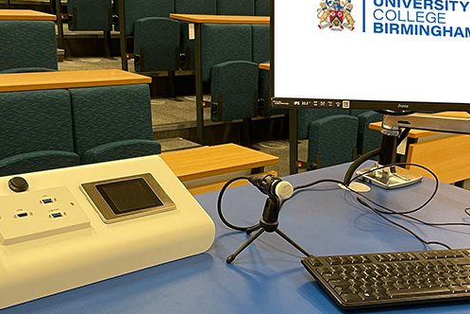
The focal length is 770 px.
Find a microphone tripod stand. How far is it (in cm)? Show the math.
Pixel: (267, 227)
Opposite edges: (226, 262), (283, 201)
Apparent size = √((283 − 226)² + (262 − 201)²) = 83 px
Real size ≈ 13.9 cm
Distance from the camera = focal length × real size ÷ apparent size = 770 × 13.9 ÷ 83 = 129.0 cm
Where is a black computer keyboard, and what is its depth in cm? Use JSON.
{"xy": [438, 275], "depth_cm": 118.1}
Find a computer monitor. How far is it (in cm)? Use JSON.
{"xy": [395, 19], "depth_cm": 143.0}
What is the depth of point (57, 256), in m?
1.106
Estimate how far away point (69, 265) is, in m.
1.113
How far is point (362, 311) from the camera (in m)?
1.108
